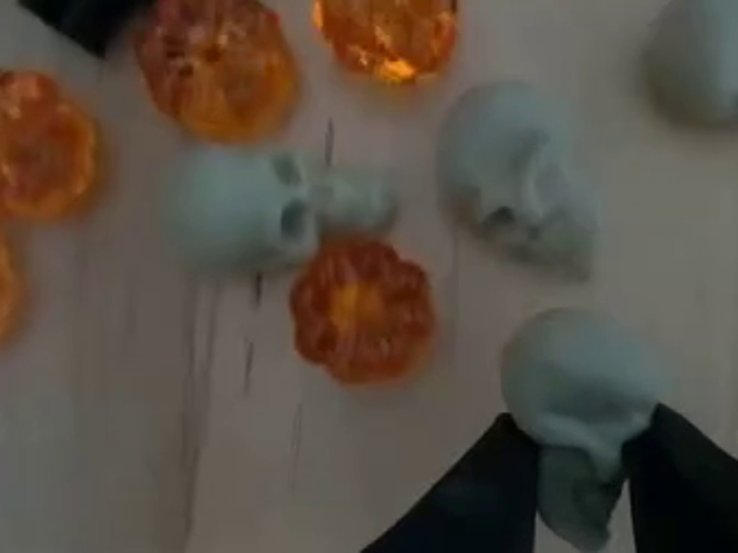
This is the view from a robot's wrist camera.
Judge whether the spot at pixel (466, 437) lies more than 220 millimetres away from the camera. Answer: no
Estimate the camera's range to the spot at pixel (504, 446). Answer: 89 millimetres
I'd like the distance from the camera to the spot at pixel (152, 31). Answer: 121 millimetres
So how far away from us is the spot at pixel (143, 91) in this picture? Answer: 127 millimetres
